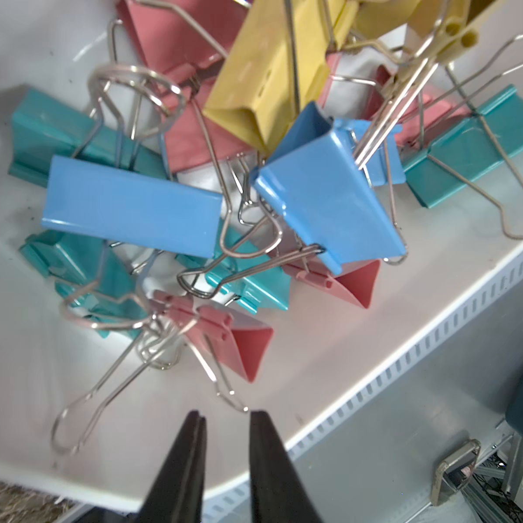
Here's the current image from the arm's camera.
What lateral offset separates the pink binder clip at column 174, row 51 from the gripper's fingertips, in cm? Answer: left 1.7 centimetres
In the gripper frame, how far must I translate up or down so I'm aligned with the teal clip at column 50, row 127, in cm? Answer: up 8.2 centimetres
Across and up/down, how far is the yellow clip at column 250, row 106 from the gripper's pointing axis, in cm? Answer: right 0.6 centimetres, up 8.7 centimetres
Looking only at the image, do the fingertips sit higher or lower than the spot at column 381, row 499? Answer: higher
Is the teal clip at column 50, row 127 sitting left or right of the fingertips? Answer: left
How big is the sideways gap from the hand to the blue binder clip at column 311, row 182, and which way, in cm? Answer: right 2.2 centimetres
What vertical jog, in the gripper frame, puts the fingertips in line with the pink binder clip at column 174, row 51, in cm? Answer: up 10.1 centimetres
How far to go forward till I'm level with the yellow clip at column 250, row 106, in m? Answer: 0.018 metres
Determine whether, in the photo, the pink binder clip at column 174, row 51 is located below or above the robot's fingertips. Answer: above
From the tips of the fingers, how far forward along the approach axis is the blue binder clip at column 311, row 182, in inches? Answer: 0.6 inches
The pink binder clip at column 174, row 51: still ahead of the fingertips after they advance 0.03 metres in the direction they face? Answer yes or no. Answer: yes
